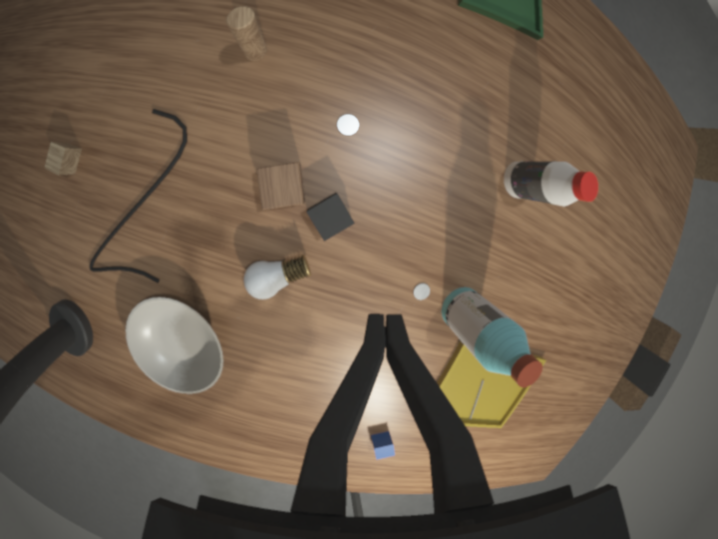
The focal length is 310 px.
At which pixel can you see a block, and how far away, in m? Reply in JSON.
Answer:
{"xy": [330, 217], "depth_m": 0.307}

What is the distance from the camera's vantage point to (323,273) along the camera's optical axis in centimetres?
35.4

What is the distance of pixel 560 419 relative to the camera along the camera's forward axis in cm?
52.9

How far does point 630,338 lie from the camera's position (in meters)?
0.499

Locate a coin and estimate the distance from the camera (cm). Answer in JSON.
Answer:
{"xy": [347, 125], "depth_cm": 30.6}

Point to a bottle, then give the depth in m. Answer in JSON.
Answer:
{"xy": [491, 335], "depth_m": 0.279}

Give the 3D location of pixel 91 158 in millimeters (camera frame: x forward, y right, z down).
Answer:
(265, -342, -142)

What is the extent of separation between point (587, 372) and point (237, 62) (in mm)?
800

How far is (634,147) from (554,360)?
42.6cm

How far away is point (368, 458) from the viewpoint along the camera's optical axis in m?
0.461

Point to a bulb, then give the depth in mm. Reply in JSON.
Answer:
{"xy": [274, 275], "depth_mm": 310}

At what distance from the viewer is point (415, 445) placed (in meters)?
0.467

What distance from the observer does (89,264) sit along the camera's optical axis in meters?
0.303

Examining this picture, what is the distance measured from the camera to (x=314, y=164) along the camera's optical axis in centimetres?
31.6

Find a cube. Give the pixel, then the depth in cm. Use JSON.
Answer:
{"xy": [280, 186], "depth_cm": 27.9}

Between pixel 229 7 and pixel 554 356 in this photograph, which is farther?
pixel 554 356

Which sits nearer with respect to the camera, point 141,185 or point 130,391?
point 141,185

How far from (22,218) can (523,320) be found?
0.804 m

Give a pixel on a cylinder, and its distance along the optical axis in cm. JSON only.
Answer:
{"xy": [246, 32], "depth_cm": 20.1}

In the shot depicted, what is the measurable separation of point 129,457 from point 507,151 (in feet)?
7.753

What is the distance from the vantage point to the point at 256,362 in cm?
37.6

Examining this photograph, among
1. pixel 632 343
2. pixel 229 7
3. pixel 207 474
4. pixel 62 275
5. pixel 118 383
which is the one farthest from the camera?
pixel 207 474

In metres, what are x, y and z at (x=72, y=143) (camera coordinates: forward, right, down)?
(0.252, -0.380, -0.167)
